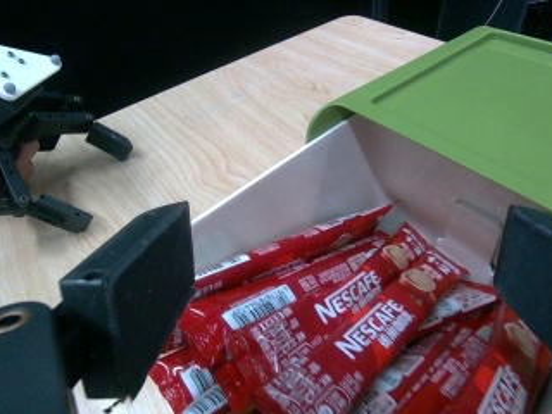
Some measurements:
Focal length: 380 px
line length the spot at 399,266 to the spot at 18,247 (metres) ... 0.304
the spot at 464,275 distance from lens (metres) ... 0.195
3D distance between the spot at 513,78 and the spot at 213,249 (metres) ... 0.170
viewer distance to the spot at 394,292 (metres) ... 0.160
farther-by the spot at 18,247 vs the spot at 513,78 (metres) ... 0.140
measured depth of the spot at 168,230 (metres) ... 0.081
